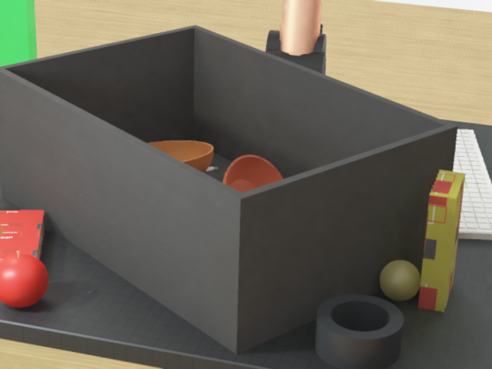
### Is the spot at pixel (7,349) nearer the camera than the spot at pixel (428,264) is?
No.

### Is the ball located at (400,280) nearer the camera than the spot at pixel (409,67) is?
Yes.

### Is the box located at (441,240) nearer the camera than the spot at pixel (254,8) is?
Yes.

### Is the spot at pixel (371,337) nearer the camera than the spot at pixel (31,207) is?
Yes.

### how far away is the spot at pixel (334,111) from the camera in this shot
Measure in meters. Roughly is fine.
1.8 m.

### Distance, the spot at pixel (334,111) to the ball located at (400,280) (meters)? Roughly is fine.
0.3 m.

